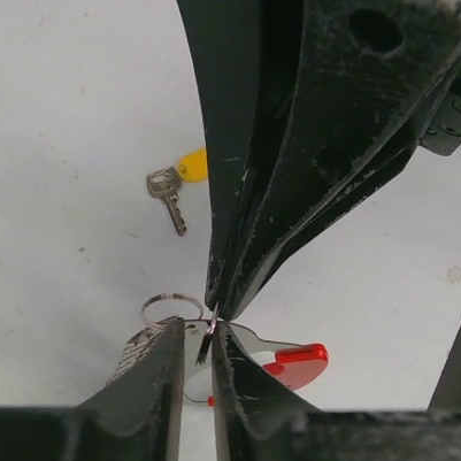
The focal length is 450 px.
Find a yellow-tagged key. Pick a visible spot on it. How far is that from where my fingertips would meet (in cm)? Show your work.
Where the fingertips would meet: at (195, 331), depth ≈ 14.9 cm
Yellow-tagged key: at (193, 164), depth ≈ 32.4 cm
Forward = object depth - fingertip depth = 32.4 - 14.9 = 17.5 cm
Right of the fingertips ≈ -0.4 cm
Down from the fingertips ≈ -9.9 cm
Straight-line distance = √(forward² + right² + down²) = √(17.5² + (-0.4)² + (-9.9)²) = 20.1 cm
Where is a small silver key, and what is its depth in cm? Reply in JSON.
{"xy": [163, 183], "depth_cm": 32.4}
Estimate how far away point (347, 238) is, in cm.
31.4
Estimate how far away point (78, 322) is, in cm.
29.5
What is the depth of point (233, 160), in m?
0.108
